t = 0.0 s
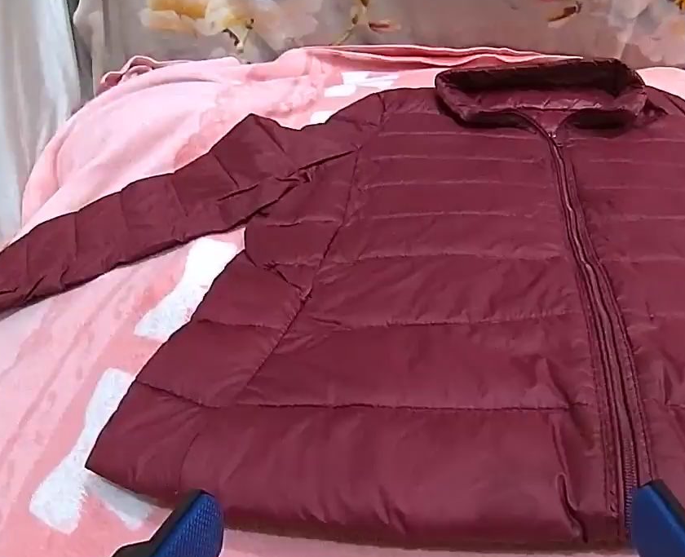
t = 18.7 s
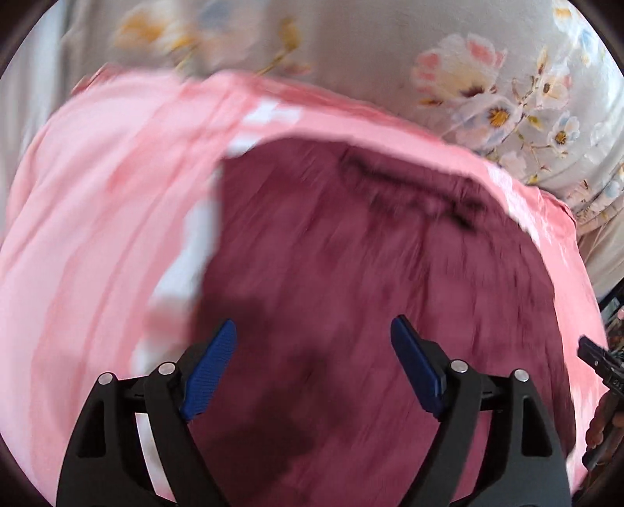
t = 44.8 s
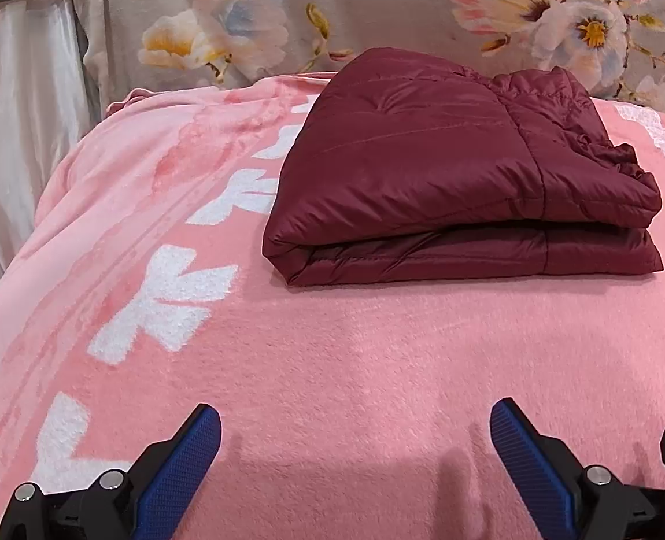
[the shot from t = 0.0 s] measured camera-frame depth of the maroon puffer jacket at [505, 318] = 24.4 cm
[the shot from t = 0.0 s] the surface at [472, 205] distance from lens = 36.3 cm
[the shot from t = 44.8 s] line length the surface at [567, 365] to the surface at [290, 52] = 62.7 cm
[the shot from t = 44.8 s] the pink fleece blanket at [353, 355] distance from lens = 16.7 cm
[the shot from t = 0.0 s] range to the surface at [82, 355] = 33.3 cm
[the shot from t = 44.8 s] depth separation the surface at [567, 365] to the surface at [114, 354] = 5.9 cm
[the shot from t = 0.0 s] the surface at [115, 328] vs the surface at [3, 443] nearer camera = The surface at [3, 443]
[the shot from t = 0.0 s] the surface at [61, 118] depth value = 65.7 cm
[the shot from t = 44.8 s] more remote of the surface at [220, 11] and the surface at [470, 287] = The surface at [220, 11]
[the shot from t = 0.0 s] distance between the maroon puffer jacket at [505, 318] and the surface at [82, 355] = 29.1 cm
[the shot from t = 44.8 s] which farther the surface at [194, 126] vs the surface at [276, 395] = The surface at [194, 126]
